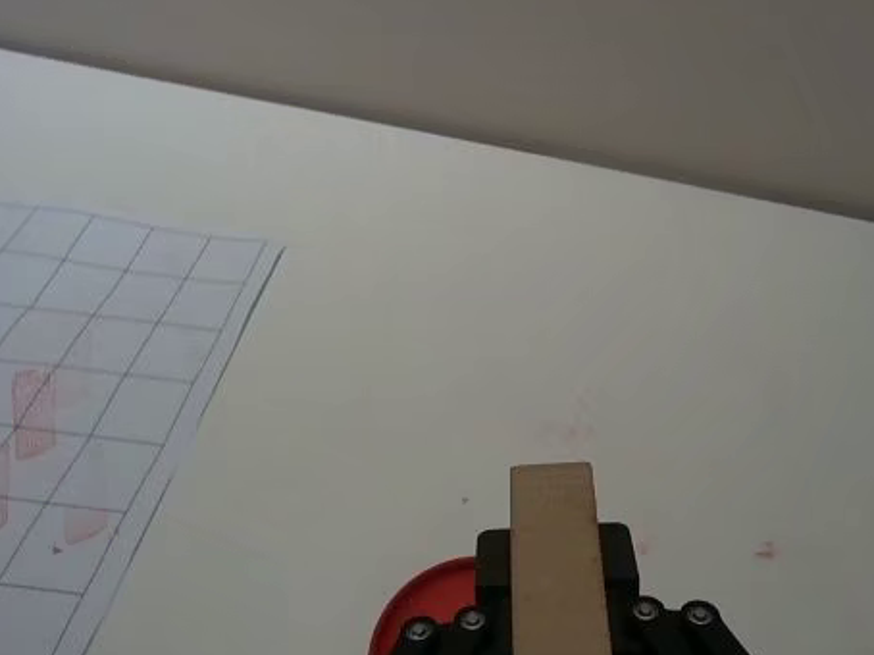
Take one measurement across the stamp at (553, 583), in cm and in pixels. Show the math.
Real span ≈ 1.8 cm
Edges: (511, 586), (603, 581)
Span in pixels = √((603 - 511)² + (586 - 581)²) = 92 px
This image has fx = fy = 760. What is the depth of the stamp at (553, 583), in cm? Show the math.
Distance = focal length · real span / span in pixels = 760 · 1.8 / 92 = 14.9 cm
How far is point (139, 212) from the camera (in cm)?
35.4
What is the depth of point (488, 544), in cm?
16.0
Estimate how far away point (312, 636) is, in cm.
22.9
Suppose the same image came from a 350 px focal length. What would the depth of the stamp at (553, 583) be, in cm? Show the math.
Distance = focal length · real span / span in pixels = 350 · 1.8 / 92 = 6.8 cm
